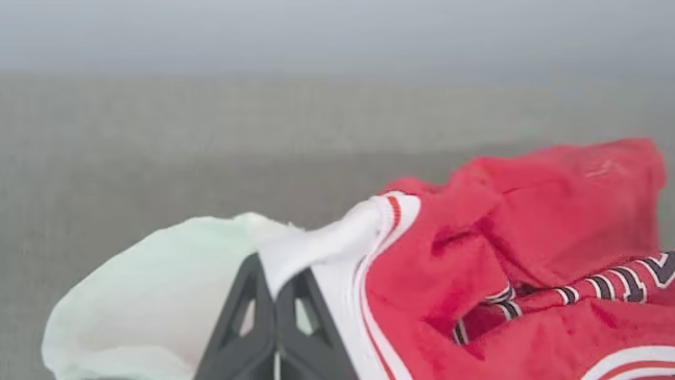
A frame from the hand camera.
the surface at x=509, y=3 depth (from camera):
54.2cm.
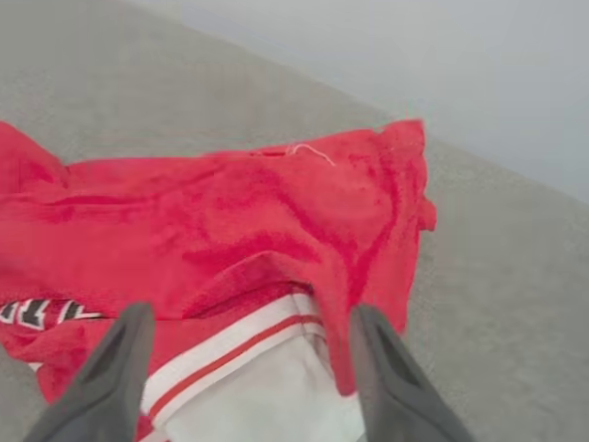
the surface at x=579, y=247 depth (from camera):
31.0cm.
